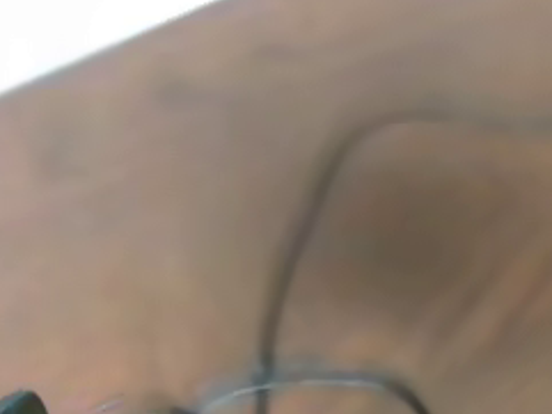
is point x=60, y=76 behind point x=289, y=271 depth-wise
Yes

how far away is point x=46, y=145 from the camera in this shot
54.6 cm

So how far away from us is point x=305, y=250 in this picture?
45.1 cm

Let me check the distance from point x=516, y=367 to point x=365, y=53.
25.0 cm

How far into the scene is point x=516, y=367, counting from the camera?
38.0 cm

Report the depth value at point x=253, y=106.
52.3 cm

